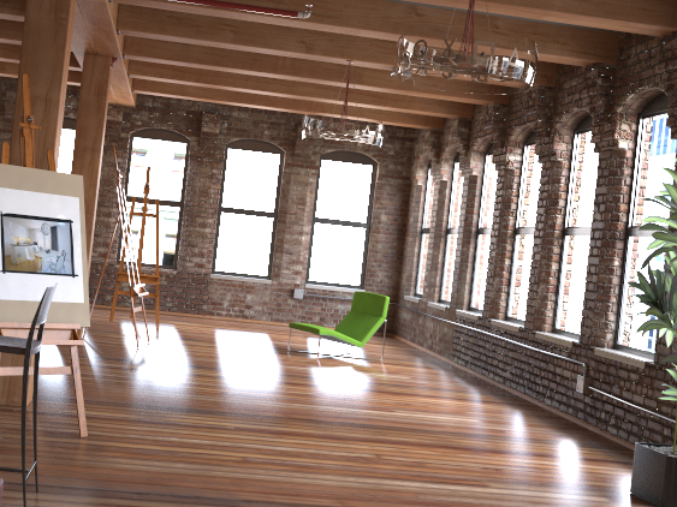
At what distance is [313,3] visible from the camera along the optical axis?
28.9 feet

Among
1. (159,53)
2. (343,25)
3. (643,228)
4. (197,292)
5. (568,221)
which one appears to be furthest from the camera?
(197,292)

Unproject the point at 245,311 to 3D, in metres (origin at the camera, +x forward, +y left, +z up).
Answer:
(16.54, 1.44, -0.91)

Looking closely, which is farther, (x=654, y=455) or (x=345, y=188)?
(x=345, y=188)

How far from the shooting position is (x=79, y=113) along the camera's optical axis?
11.4 meters

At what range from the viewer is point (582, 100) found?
32.5 feet

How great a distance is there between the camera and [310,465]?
246 inches

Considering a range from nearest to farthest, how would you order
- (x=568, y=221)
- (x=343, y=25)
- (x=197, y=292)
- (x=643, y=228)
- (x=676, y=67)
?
(x=643, y=228) → (x=676, y=67) → (x=343, y=25) → (x=568, y=221) → (x=197, y=292)

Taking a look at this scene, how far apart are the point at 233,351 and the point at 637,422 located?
518cm

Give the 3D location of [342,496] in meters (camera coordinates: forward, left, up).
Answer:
(5.56, -0.02, -1.27)

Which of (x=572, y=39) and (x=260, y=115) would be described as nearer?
(x=572, y=39)

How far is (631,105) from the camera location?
902 centimetres

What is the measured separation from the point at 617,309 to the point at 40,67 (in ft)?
16.8

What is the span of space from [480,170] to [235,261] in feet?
15.8

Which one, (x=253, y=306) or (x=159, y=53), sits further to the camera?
(x=253, y=306)

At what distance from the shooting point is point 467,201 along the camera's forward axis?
44.6 ft

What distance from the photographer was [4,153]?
6.23 m

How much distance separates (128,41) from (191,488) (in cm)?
716

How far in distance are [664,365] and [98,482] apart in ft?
14.6

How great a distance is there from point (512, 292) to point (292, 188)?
5.58 m

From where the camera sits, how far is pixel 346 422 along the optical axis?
7.98 m

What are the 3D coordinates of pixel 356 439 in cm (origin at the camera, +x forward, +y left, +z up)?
(731, -12, -127)

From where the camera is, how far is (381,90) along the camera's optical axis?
1208 cm
